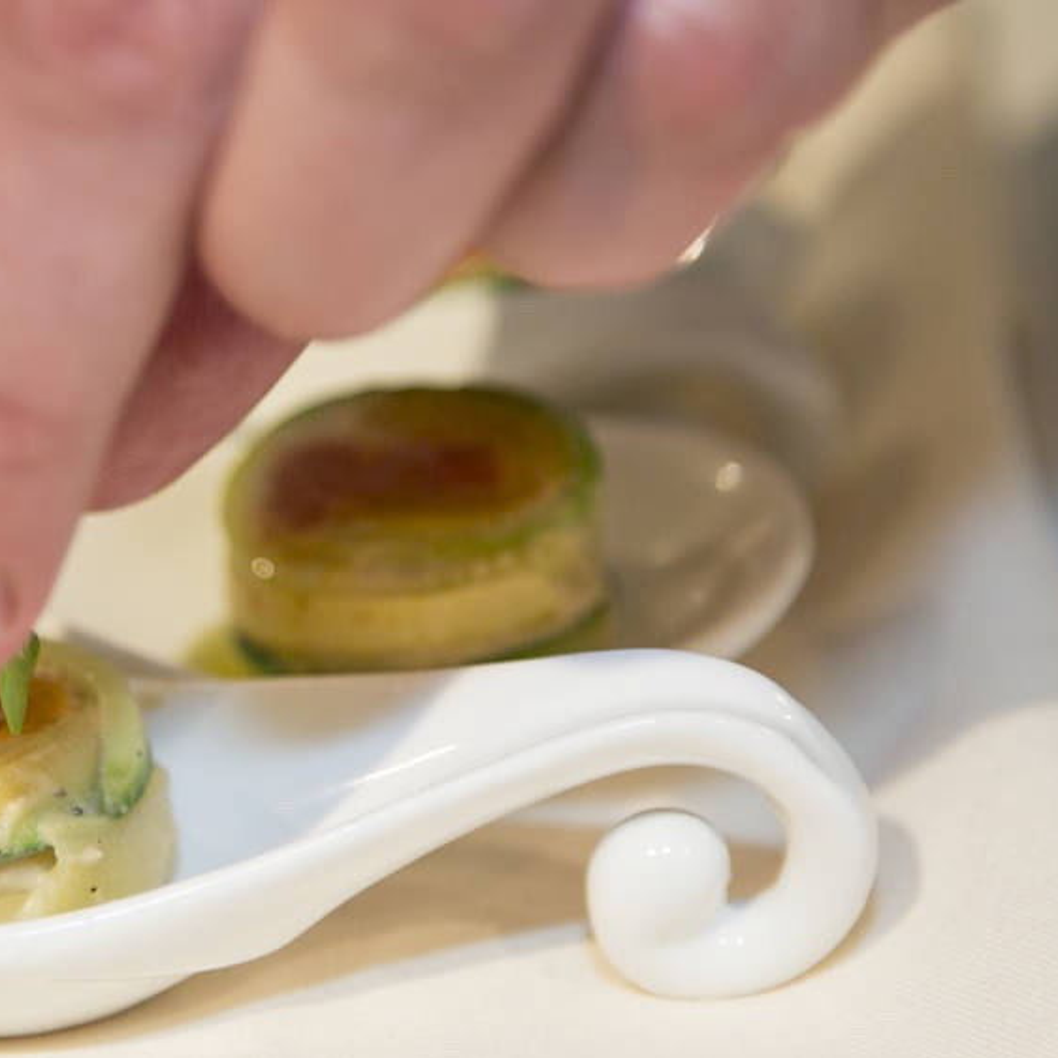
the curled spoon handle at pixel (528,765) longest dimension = 6.5 centimetres
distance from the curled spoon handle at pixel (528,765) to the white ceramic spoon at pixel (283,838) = 2.6 centimetres
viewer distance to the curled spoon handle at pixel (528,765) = 25.8 centimetres
